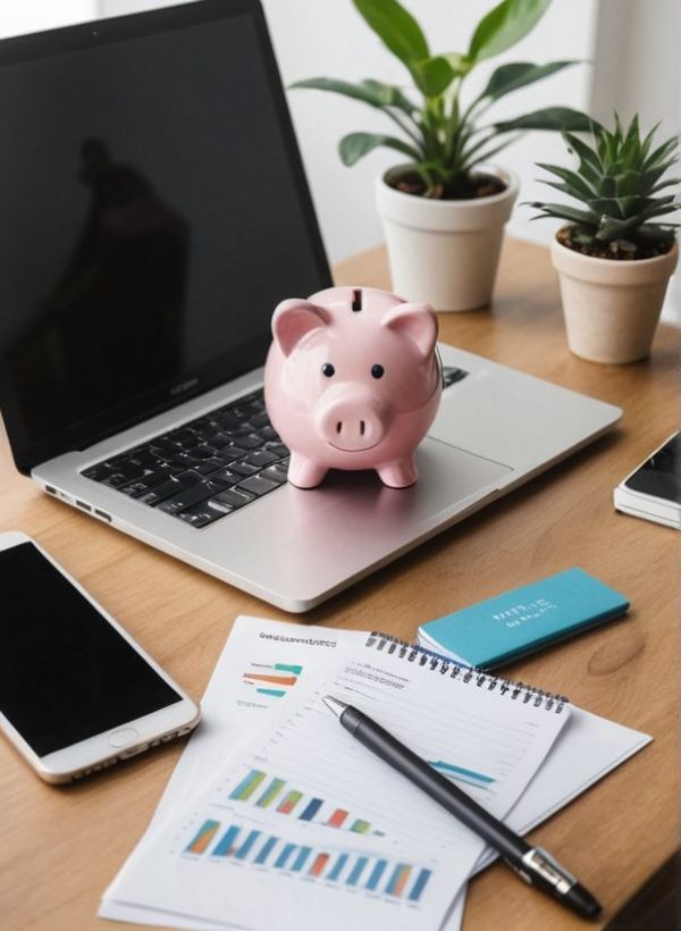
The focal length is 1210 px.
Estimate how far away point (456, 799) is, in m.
0.632
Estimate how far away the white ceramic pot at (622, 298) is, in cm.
113.2
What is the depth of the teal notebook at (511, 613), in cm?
79.0
